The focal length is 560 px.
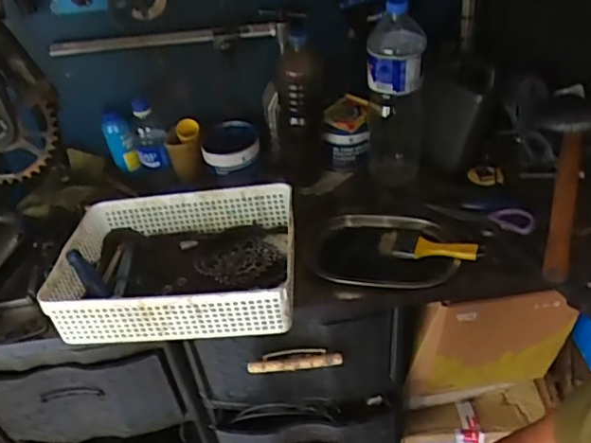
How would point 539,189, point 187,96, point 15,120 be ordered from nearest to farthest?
point 15,120
point 539,189
point 187,96

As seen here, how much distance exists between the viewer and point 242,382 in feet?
2.956

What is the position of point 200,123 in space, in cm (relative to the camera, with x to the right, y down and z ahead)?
(-17.4, -17.9, 101.3)

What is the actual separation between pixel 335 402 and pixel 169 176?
509 millimetres

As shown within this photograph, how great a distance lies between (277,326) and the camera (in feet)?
2.321

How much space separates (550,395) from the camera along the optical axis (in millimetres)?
1099

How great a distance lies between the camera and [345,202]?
96.2 cm

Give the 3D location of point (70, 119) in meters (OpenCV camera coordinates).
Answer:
(-0.420, -0.190, 1.021)

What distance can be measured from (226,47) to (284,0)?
0.487ft

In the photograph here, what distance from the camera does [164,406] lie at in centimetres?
90.5

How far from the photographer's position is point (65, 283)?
2.490 ft

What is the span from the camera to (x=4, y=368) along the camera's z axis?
0.790 m

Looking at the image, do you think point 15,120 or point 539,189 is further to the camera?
point 539,189

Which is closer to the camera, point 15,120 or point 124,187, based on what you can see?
point 15,120

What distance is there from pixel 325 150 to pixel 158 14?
0.358 meters

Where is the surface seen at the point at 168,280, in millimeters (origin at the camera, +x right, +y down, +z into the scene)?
(-187, 87, 812)

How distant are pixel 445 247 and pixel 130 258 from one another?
1.526ft

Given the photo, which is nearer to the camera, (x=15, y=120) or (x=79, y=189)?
(x=15, y=120)

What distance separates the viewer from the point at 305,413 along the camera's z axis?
0.911m

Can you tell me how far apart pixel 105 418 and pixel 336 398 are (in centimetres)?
38.1

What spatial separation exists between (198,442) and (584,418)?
80.5cm

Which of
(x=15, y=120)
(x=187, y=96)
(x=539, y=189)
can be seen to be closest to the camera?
(x=15, y=120)

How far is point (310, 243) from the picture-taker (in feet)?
3.028
